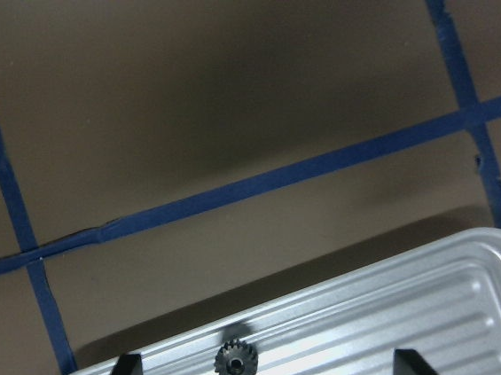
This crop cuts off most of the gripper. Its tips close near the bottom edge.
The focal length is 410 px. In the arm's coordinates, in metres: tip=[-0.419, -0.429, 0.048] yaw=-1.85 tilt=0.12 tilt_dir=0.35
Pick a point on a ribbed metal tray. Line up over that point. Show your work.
Ribbed metal tray: at (446, 266)
Where the gripper would land: (266, 328)
Offset right in the picture ≈ 0.089 m
Offset up in the picture ≈ 0.032 m
Picture right, in the arm's axes = (cos(yaw), sin(yaw)) = (cos(-1.85), sin(-1.85)) = (-0.276, -0.961)
Picture up, in the arm's axes = (-sin(yaw), cos(yaw)) = (0.961, -0.276)
Move = offset right * picture right + offset up * picture up = 0.089 * (-0.276, -0.961) + 0.032 * (0.961, -0.276) = (0.006, -0.094) m
Target = tip + move = (-0.419, -0.429) + (0.006, -0.094) = (-0.413, -0.523) m
Distance to move = sqrt(0.006^2 + (-0.094)^2) = 0.094 m
Lined up already (within 0.02 m)? 0.094 >= 0.02, so no
